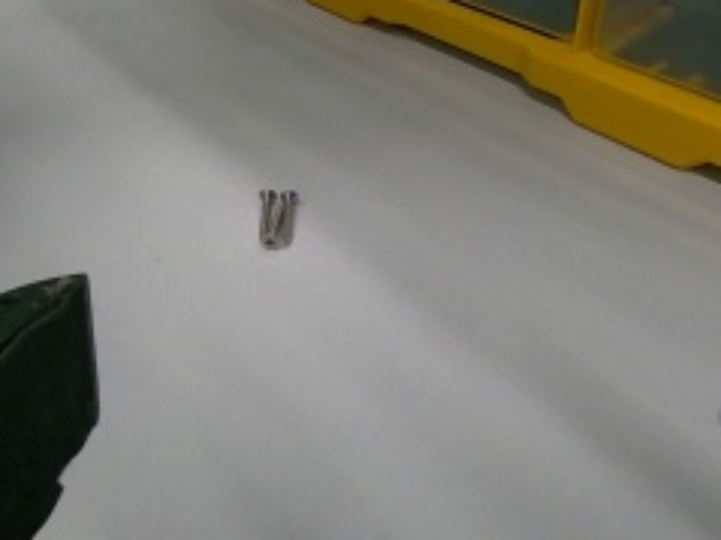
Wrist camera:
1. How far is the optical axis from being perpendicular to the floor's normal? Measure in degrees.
45
